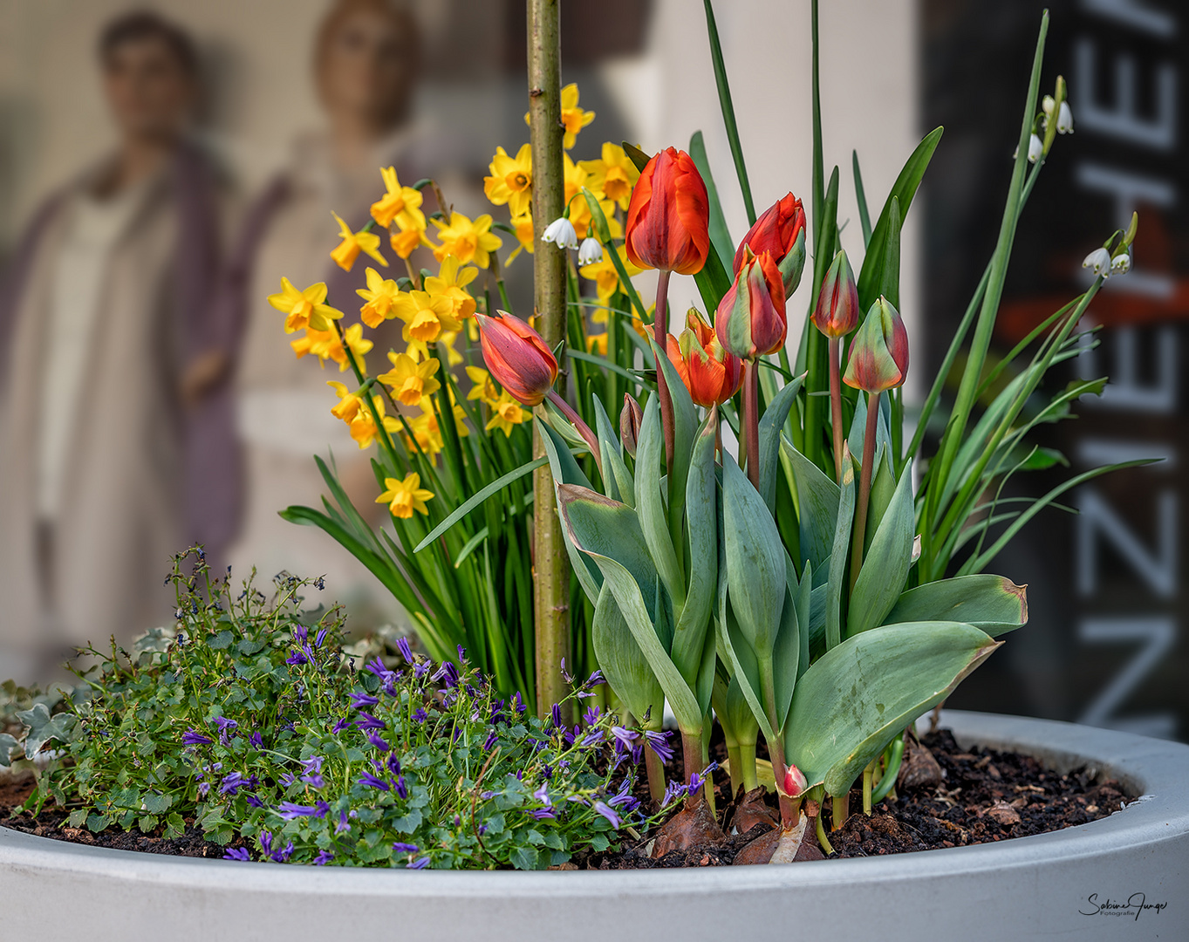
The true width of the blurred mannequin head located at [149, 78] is 15.2 cm.
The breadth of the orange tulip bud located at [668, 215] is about 4.1 cm.
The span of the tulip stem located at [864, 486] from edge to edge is 0.5 cm.
